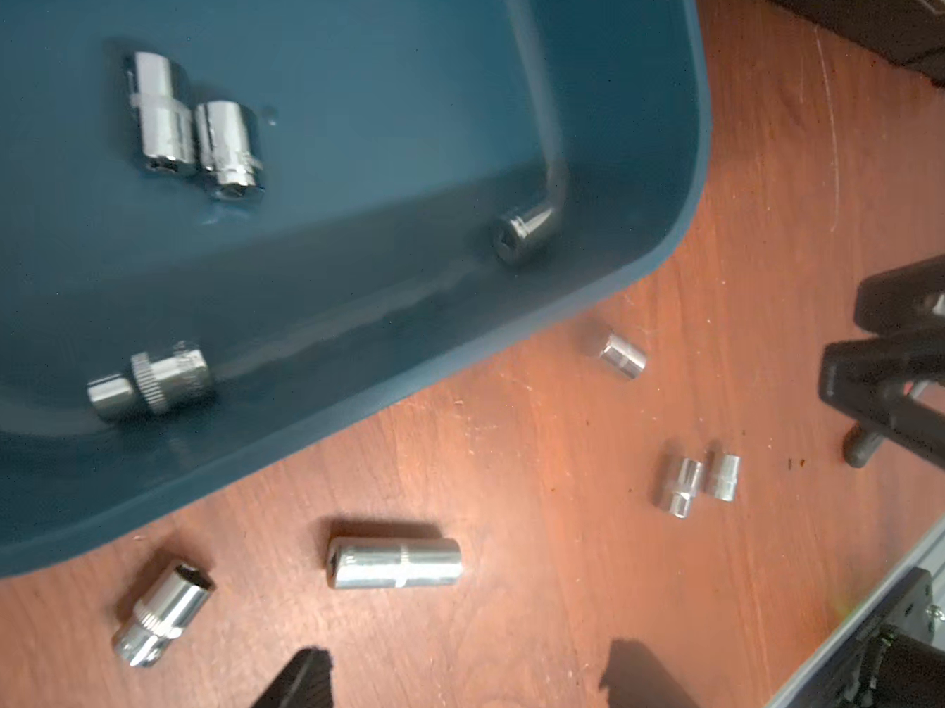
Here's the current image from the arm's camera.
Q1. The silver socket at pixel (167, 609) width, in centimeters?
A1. Something like 1.6 cm.

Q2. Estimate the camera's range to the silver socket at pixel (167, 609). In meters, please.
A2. Its depth is about 0.138 m.

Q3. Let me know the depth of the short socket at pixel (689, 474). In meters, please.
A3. Roughly 0.246 m from the viewpoint.

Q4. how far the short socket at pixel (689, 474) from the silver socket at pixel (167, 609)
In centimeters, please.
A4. About 22.9 cm.

